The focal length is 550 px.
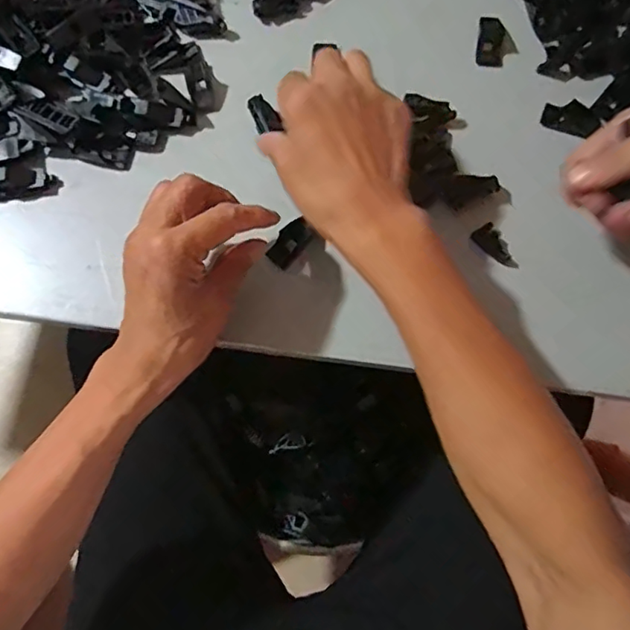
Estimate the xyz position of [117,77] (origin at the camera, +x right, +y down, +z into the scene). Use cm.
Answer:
(-15.1, -18.2, 42.1)

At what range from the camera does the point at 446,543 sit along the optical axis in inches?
17.94

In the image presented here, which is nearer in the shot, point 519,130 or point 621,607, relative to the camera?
point 621,607

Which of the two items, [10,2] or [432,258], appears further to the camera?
[10,2]

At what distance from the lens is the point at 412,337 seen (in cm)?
31.1

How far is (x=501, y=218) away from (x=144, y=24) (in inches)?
12.37

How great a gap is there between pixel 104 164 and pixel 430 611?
42.1 cm

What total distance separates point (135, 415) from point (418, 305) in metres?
0.17

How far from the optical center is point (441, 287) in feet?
0.98

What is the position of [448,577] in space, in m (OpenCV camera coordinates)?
(0.106, 0.209, 0.438)

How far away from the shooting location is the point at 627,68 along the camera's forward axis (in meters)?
0.41

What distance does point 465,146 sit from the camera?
0.41 meters

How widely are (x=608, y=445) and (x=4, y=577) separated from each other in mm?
847

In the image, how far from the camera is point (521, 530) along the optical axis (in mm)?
284

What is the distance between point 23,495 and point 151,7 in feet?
1.21

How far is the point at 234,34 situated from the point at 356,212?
23.1 cm

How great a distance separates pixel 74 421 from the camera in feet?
1.07

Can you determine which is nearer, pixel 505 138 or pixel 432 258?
pixel 432 258

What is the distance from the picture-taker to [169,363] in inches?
12.31

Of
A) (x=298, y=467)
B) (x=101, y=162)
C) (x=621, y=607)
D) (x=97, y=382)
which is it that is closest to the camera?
(x=621, y=607)

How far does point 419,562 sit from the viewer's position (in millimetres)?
458

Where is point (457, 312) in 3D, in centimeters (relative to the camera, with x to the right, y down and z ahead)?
(7.7, -0.1, 29.9)

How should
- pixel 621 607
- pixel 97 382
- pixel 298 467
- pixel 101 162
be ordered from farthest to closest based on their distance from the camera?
1. pixel 298 467
2. pixel 101 162
3. pixel 97 382
4. pixel 621 607
